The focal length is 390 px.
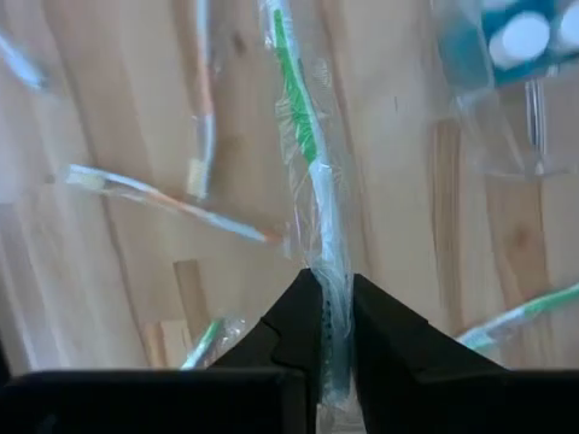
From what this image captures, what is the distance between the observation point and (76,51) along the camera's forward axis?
0.316m

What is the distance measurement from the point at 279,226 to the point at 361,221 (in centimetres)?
6.7

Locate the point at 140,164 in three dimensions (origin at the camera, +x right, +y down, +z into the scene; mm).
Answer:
(-123, -43, 326)

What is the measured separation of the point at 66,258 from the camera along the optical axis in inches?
13.64

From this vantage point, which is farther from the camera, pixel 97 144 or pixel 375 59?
pixel 97 144

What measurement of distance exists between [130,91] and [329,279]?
0.282 metres

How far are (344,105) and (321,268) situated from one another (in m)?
0.225

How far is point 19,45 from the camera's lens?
32.0cm

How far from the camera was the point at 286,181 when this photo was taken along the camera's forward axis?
0.316 metres

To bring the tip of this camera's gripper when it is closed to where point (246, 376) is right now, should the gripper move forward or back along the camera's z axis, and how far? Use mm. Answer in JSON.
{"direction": "back", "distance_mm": 74}

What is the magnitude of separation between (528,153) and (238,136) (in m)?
0.225

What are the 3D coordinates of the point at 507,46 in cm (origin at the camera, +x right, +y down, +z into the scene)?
(11.2, -8.8, 19.8)

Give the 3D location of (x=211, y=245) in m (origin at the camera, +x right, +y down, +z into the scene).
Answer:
(-0.065, 0.024, 0.331)

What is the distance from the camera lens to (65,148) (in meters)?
0.330

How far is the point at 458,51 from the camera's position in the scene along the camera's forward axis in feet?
0.945

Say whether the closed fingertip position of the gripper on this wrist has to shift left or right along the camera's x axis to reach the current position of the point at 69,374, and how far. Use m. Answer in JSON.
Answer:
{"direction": "left", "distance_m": 0.032}

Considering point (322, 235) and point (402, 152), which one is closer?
point (322, 235)

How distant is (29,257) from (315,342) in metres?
0.366

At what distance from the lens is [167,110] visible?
1.038ft

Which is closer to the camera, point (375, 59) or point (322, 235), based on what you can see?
point (322, 235)

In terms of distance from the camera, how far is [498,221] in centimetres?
30.5

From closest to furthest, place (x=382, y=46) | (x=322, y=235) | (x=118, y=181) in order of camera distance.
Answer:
(x=322, y=235) → (x=382, y=46) → (x=118, y=181)

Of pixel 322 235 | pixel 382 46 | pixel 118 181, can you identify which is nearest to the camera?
pixel 322 235

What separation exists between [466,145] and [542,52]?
102mm

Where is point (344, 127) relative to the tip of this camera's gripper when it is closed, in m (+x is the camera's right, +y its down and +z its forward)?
(0.031, -0.090, 0.196)

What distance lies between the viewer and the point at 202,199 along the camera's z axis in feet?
1.064

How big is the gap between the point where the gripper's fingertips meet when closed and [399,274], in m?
0.226
